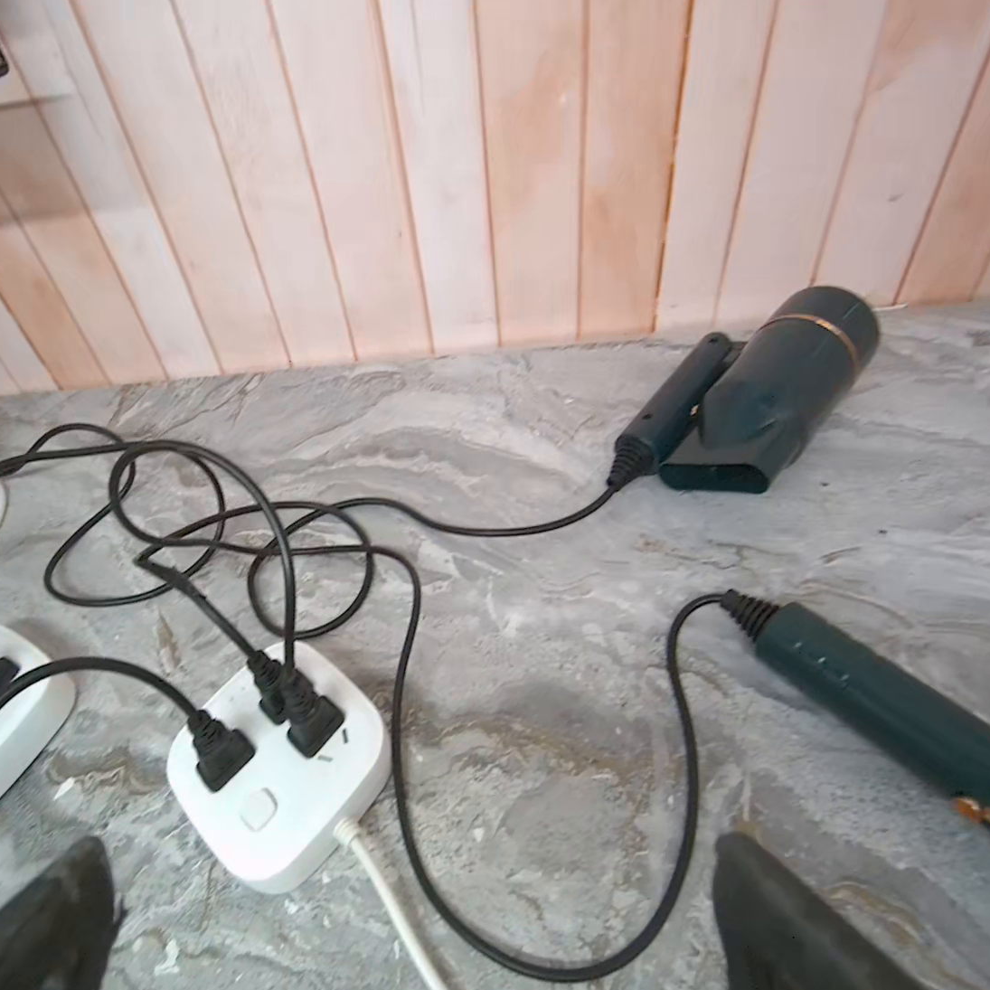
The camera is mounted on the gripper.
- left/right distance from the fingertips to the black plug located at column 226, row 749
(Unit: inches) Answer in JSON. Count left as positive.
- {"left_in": 3.9}
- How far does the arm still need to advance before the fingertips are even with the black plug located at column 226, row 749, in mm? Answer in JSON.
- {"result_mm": 164}
